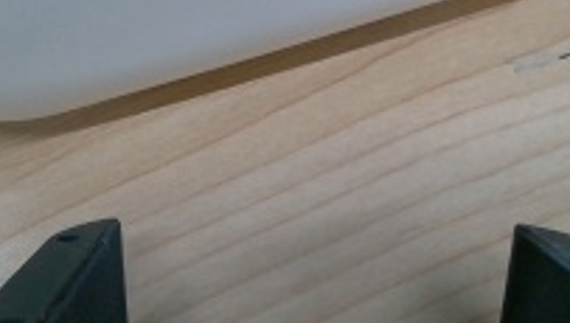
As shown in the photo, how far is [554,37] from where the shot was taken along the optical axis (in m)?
0.15

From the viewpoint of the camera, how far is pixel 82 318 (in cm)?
7.2

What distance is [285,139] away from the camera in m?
0.13

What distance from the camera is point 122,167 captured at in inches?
4.91

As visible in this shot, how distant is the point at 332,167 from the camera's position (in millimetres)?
127

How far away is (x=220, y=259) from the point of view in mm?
113

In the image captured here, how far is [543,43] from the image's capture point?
5.90 inches

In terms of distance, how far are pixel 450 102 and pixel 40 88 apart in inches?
3.37

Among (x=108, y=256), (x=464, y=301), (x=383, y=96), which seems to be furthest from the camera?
(x=383, y=96)

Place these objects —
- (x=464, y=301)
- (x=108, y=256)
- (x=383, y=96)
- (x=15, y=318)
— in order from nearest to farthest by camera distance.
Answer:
(x=15, y=318) < (x=108, y=256) < (x=464, y=301) < (x=383, y=96)

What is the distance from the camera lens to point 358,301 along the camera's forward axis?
110mm

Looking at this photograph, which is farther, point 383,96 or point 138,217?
point 383,96

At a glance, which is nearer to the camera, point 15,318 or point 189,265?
point 15,318

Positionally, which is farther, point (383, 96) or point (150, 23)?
point (383, 96)

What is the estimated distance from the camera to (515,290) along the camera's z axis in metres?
0.09

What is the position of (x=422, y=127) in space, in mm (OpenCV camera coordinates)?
(29, -7, 134)

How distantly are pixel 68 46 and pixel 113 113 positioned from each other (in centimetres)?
2.5

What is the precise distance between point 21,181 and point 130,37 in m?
0.04

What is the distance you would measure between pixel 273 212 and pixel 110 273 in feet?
0.14

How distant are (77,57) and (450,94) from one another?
79mm

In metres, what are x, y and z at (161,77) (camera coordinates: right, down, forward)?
(-0.025, -0.017, 0.124)

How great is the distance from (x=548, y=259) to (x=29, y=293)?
0.07 meters

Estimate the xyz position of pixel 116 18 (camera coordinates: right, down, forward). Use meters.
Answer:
(-0.030, -0.025, 0.110)
